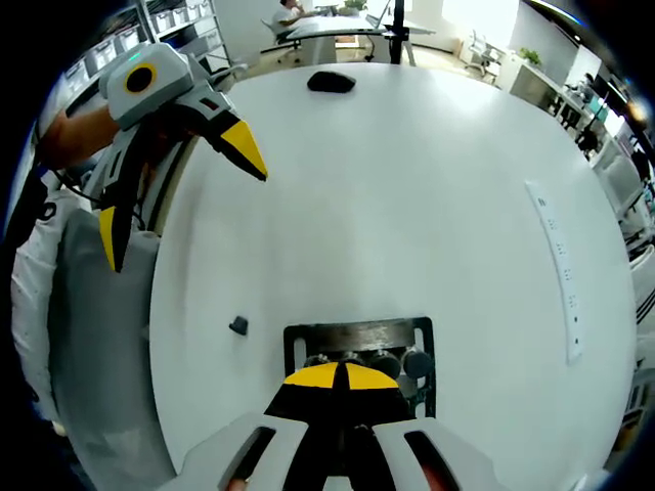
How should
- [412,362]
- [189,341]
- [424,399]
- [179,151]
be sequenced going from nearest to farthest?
[412,362] < [424,399] < [189,341] < [179,151]

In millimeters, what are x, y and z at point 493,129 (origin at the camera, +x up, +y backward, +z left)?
(272, -294, -322)

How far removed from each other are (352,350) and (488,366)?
0.160 meters

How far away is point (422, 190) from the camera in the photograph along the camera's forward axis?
242mm

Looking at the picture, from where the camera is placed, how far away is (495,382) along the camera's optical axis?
0.163 meters

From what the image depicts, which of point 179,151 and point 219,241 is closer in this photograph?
point 219,241

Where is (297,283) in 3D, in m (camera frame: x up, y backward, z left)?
(-0.021, -0.211, 0.039)

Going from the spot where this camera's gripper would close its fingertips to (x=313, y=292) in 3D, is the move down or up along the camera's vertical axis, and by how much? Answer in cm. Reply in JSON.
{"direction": "up", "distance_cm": 3.3}

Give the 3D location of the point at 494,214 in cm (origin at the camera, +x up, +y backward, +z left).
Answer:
(6.4, -22.8, -21.0)

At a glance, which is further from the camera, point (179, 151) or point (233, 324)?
point (179, 151)

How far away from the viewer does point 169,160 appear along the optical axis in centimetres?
116.6

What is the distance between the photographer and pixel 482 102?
33.4 cm

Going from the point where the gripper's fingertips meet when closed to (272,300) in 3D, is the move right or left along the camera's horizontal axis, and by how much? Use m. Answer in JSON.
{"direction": "left", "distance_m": 0.067}

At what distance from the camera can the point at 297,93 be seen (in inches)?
13.30

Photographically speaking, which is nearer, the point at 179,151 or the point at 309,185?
the point at 309,185

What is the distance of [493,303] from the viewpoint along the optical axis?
7.57 inches

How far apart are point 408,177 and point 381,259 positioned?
4.67 inches

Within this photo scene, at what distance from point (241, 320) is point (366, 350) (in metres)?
0.124

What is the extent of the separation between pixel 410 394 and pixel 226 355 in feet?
0.580

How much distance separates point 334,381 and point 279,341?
12.2 cm

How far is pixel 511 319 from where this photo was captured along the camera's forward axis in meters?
0.184

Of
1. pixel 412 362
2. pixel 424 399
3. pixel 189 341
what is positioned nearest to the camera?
pixel 412 362

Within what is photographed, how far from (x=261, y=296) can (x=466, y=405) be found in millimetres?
244

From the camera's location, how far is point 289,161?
26.6 cm

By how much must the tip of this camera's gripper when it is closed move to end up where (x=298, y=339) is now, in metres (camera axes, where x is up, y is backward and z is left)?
(-0.010, -0.065, 0.040)

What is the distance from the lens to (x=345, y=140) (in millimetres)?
276

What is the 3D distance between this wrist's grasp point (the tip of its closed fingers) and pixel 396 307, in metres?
0.092
